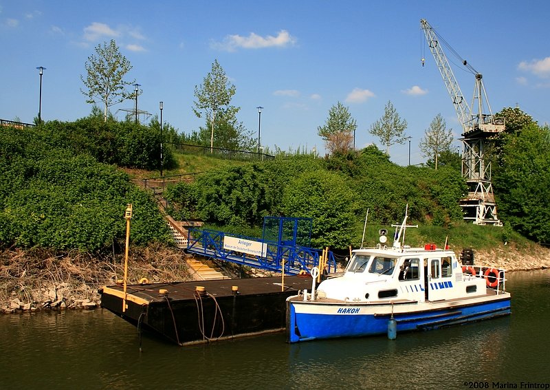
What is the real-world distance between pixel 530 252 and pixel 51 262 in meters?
41.2

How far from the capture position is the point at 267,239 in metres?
27.5

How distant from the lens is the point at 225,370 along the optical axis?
45.4ft

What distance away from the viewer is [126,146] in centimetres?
3869

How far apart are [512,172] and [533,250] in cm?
906

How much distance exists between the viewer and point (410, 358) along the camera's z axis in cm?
1559

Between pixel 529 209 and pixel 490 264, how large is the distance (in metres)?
10.7

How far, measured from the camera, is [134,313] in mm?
15055

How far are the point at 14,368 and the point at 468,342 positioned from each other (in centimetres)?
1443

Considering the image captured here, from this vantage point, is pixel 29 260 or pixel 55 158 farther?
pixel 55 158

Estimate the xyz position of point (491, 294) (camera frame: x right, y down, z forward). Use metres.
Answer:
(9.33, 4.29, 21.62)

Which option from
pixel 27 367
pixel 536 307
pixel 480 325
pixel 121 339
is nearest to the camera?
pixel 27 367

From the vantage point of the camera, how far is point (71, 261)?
2173 centimetres

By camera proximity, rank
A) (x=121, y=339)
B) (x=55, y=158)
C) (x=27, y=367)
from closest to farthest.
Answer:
1. (x=27, y=367)
2. (x=121, y=339)
3. (x=55, y=158)

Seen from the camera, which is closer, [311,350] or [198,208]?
[311,350]

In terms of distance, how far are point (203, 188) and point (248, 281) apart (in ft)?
41.5

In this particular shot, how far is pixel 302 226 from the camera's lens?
29453mm

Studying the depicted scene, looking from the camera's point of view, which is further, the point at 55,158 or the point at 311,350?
the point at 55,158

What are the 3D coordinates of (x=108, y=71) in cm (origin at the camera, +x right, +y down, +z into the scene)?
(-1474, -1088, 4444)

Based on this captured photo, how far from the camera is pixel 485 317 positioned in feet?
67.7

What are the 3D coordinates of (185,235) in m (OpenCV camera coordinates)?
(-5.11, 2.33, 28.88)

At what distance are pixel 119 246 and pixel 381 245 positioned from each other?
12.3 m

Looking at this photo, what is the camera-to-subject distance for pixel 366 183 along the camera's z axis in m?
45.4
